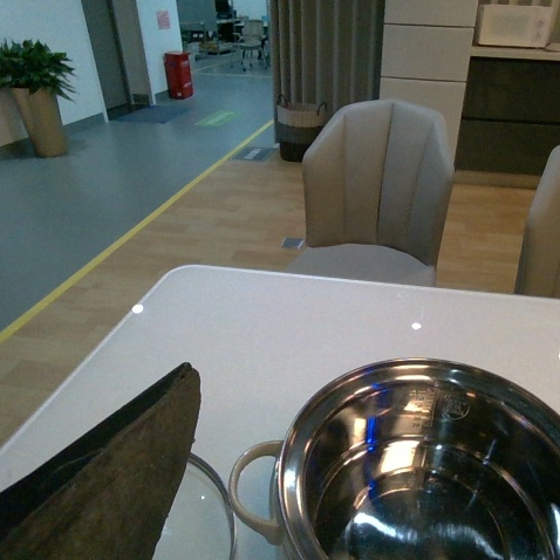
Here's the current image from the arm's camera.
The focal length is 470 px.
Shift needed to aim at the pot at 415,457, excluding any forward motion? Right by 5.3 cm, then down by 28.6 cm.
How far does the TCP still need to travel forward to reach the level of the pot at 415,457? 22.0 cm.
